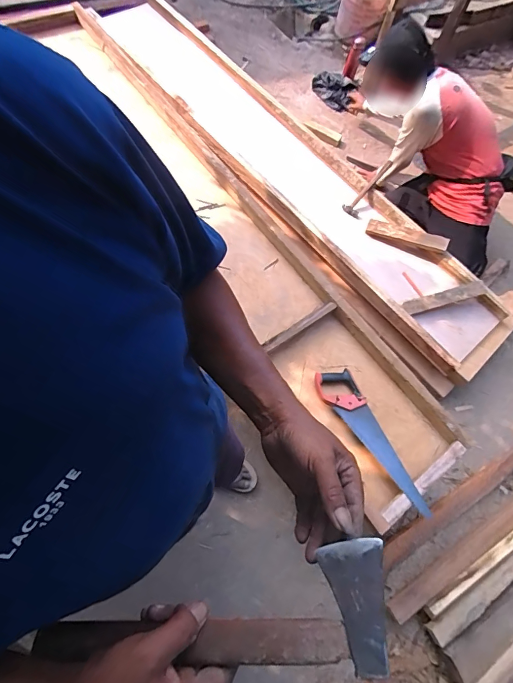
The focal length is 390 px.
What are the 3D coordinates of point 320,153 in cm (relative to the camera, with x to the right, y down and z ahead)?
(29.7, -87.5, 180.0)

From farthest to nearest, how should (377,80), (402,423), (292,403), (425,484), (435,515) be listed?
(377,80)
(435,515)
(402,423)
(425,484)
(292,403)

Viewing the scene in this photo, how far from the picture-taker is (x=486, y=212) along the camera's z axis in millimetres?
1560

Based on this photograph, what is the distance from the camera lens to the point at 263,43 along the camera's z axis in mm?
2368

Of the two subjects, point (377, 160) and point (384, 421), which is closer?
point (384, 421)

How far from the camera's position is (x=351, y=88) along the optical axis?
87.96 inches

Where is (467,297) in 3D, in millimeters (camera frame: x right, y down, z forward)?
(810, -168, 1487)

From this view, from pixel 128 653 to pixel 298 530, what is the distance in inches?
7.23

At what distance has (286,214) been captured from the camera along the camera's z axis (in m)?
1.642

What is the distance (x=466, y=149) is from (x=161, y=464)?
5.621 feet

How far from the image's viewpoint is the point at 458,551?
4.221 ft

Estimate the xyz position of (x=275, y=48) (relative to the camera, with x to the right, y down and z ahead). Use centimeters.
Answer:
(11.7, -180.5, 238.2)

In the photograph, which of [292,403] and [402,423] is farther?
[402,423]

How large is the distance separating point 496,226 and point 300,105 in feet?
4.317

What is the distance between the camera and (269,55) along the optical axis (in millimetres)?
2373

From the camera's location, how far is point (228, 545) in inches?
49.88

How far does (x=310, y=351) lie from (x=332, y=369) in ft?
0.305

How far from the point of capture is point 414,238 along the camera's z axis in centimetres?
159.7

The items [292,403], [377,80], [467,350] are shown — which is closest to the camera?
[292,403]

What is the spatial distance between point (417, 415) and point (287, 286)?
23.37 inches

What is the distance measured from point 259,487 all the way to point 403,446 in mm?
520

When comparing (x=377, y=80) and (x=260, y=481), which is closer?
(x=260, y=481)

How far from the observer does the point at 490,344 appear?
1512 mm
